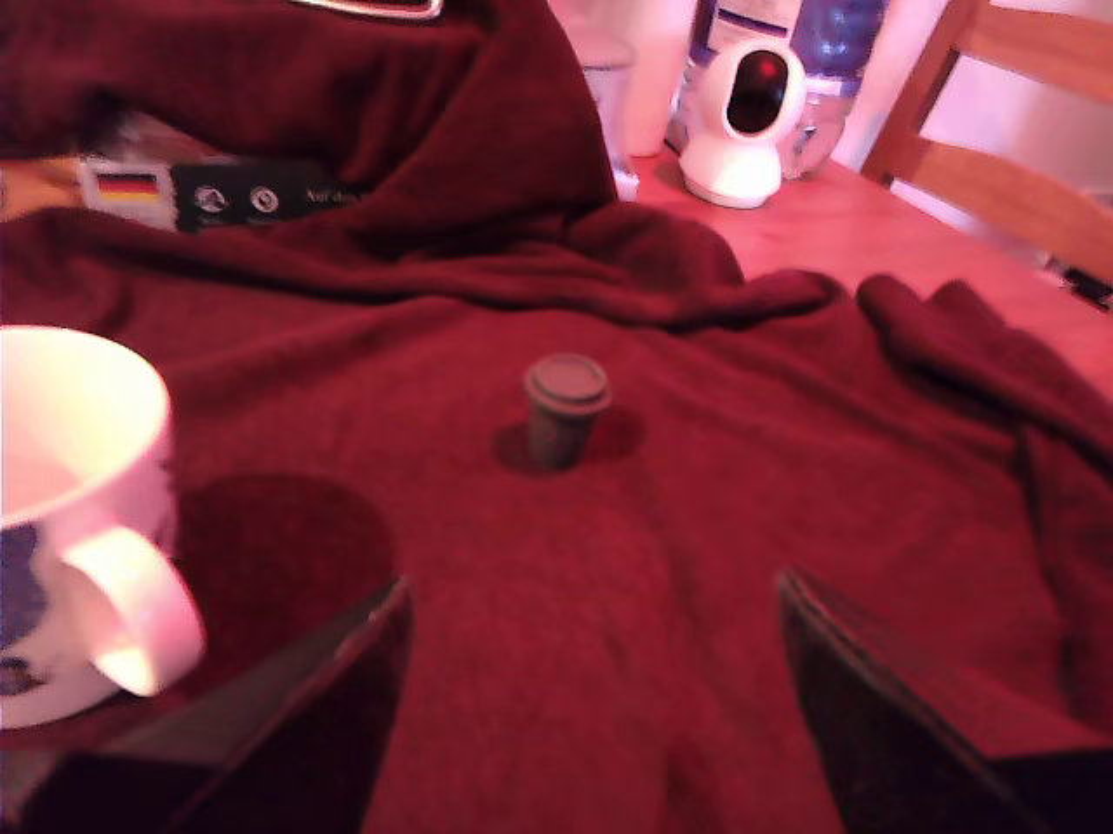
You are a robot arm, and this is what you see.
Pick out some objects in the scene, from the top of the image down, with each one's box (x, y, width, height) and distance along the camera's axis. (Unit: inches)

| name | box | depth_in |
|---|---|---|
| dark red cloth | [0, 0, 1113, 834] | 13.5 |
| wooden chair | [863, 0, 250, 283] | 26.1 |
| clear plastic bottle | [779, 0, 110, 179] | 24.1 |
| clear plastic bottle | [565, 23, 73, 177] | 17.4 |
| white security camera | [680, 38, 125, 170] | 23.2 |
| white mug | [0, 327, 203, 403] | 7.8 |

